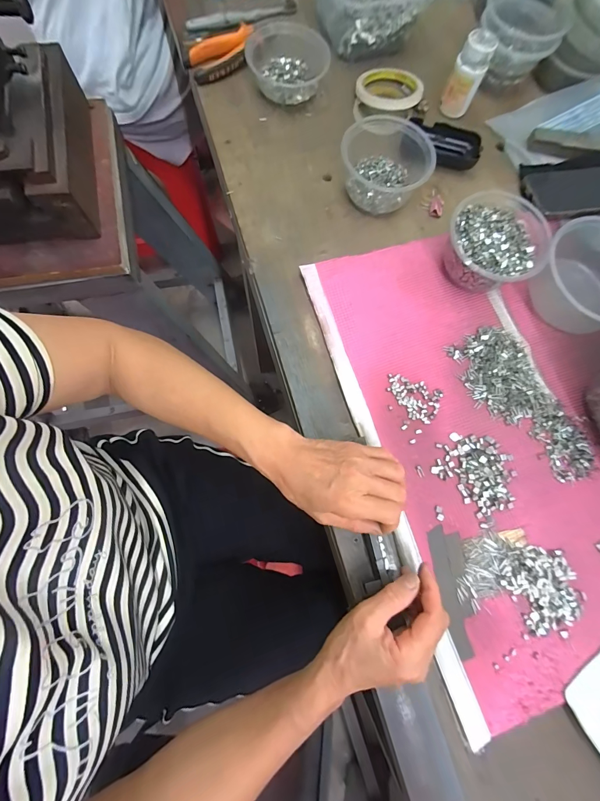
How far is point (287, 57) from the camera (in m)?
0.472
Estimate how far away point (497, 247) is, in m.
0.382
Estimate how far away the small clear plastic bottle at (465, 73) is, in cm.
47.5
